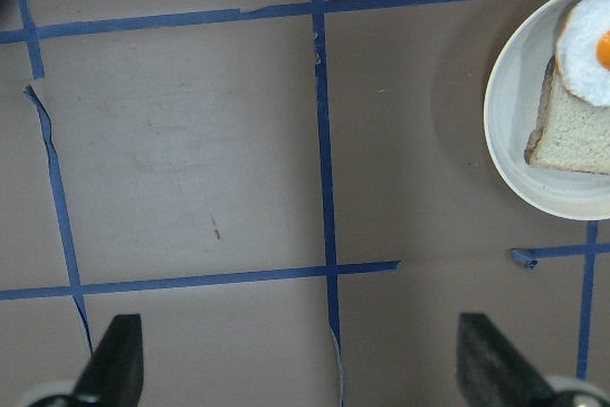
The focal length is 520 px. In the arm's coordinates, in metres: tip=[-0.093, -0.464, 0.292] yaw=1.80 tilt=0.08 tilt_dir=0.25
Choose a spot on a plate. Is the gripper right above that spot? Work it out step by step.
Plate: pixel (571, 195)
Going straight down, the gripper lands at: (271, 142)
Offset right in the picture ≈ 0.262 m
Offset up in the picture ≈ -0.053 m
Picture right, in the arm's axes = (cos(yaw), sin(yaw)) = (cos(1.80), sin(1.80)) = (-0.227, 0.974)
Picture up, in the arm's axes = (-sin(yaw), cos(yaw)) = (-0.974, -0.227)
Move = offset right × picture right + offset up × picture up = 0.262 × (-0.227, 0.974) + (-0.053) × (-0.974, -0.227) = (-0.008, 0.267) m
New position = tip + move = (-0.093, -0.464) + (-0.008, 0.267) = (-0.101, -0.197) m
Distance to move = √((-0.008)² + 0.267²) = 0.267 m
Lined up (within 0.02 m)? 0.267 ≥ 0.02, so no
